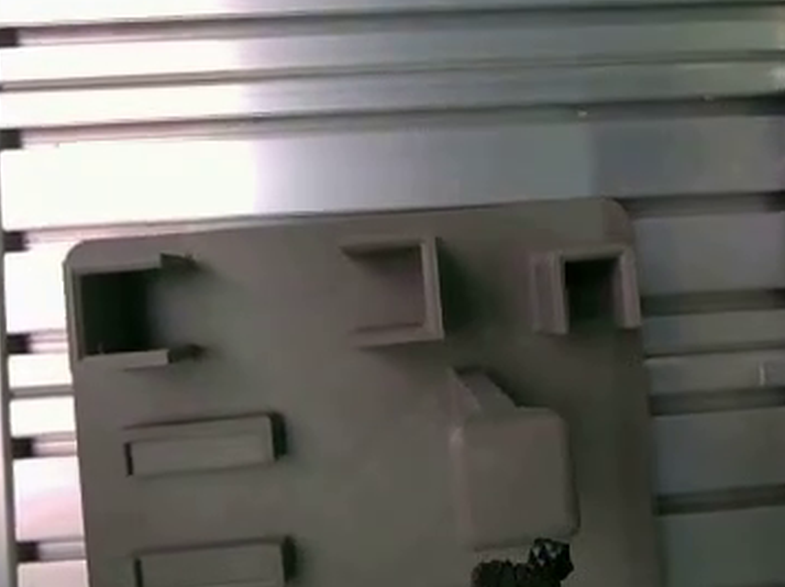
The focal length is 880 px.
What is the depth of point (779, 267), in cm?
35.2
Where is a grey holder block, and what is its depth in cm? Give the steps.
Pixel: (355, 445)
Edges: (83, 493), (652, 437)
Size in pixels = √((652 - 83)² + (493 - 437)²) = 572 px
Real size ≈ 21.8 cm
Distance from the camera = focal length × real size / size in pixels = 880 × 21.8 / 572 = 33.5 cm
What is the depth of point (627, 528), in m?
0.340
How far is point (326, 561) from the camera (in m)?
0.331
